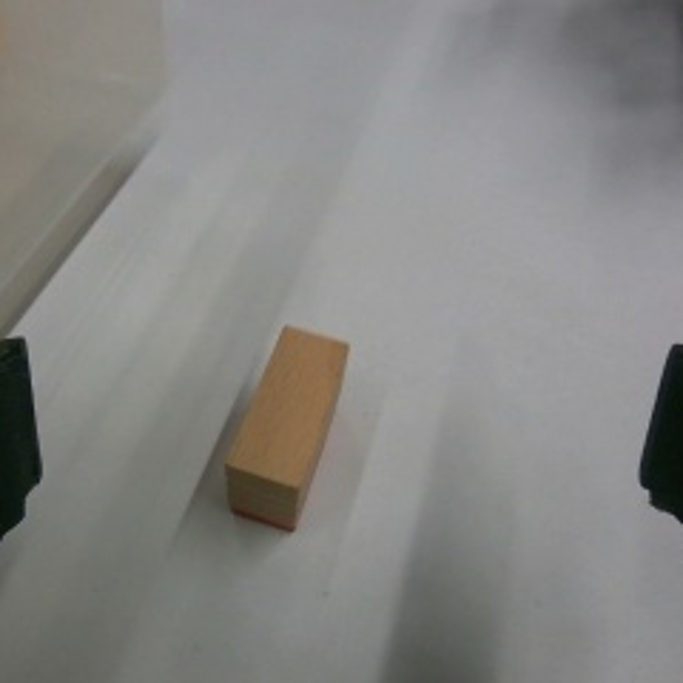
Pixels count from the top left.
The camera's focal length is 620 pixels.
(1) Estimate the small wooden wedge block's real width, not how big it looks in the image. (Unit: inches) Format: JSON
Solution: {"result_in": 0.6}
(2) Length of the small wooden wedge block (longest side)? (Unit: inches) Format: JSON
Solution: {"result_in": 1.6}
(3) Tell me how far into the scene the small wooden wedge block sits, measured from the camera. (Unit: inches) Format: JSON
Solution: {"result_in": 4.6}
